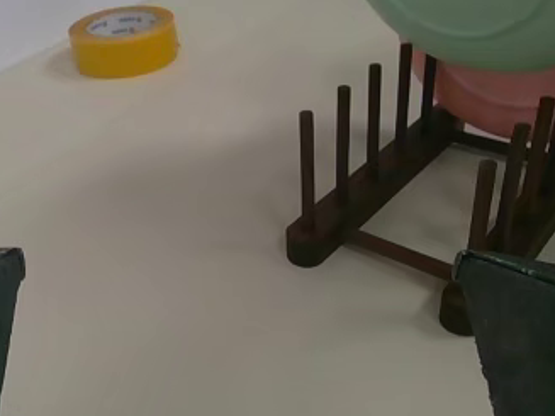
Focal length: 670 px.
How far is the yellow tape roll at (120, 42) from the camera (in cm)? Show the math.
Actual span ≈ 10.1 cm
Endpoints: (73, 52), (176, 32)
Apparent span = √((176 - 73)² + (52 - 32)²) = 105 px
Depth = focal length × actual span / apparent span = 670 × 10.1 / 105 = 64.4 cm
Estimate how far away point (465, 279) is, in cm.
10.4
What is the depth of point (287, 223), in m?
0.413
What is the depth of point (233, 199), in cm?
44.1
